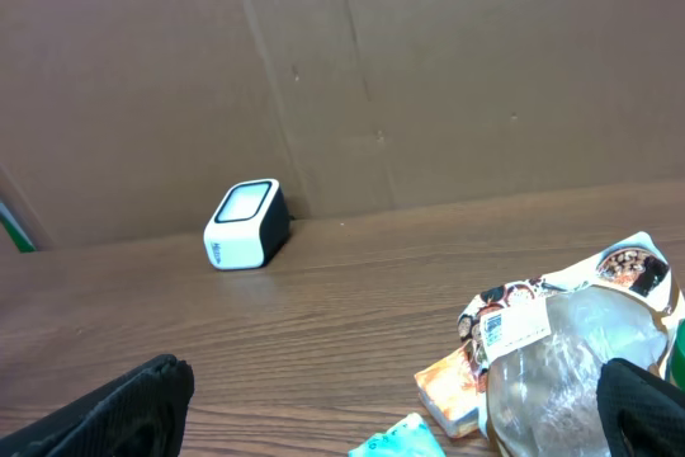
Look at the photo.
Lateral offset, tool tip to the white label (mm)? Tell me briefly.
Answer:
Roughly 72 millimeters right for the white label.
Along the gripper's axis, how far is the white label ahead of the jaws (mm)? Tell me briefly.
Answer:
Approximately 142 millimeters.
